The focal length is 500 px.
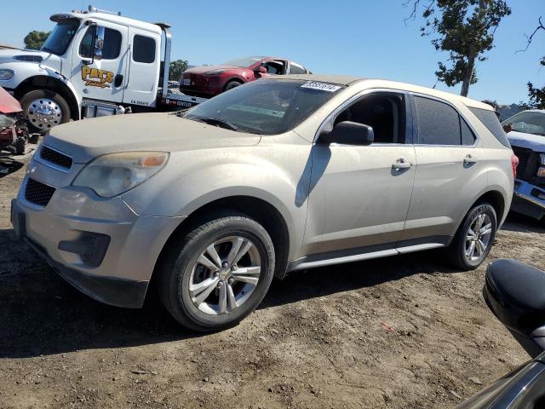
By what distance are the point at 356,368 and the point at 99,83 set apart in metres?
8.65

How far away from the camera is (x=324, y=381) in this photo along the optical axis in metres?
2.91

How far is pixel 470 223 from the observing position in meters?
4.93

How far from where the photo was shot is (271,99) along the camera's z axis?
4.07m

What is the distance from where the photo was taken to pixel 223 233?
10.2ft

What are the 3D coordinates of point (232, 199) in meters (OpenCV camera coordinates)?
(-0.25, -0.03, 3.23)

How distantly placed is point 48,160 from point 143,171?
778 mm

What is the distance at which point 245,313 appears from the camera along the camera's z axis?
338cm

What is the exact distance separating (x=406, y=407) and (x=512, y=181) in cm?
340

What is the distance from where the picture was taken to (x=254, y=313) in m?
3.64

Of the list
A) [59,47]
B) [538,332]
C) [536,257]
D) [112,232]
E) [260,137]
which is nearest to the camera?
[538,332]

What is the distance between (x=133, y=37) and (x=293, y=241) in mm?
8136

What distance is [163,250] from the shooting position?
298 cm

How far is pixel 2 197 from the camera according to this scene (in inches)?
217

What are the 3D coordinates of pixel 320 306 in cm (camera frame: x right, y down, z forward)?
(37, 79, 388)

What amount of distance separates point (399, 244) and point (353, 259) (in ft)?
1.91

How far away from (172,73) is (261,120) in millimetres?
46197

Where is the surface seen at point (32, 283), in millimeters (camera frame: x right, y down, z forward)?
(-1697, 558, 3559)

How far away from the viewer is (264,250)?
333 cm

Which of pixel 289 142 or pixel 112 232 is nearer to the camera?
pixel 112 232

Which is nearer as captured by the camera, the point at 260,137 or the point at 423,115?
the point at 260,137

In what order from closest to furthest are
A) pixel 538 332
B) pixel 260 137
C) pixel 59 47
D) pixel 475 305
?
pixel 538 332 < pixel 260 137 < pixel 475 305 < pixel 59 47

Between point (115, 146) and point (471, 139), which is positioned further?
point (471, 139)
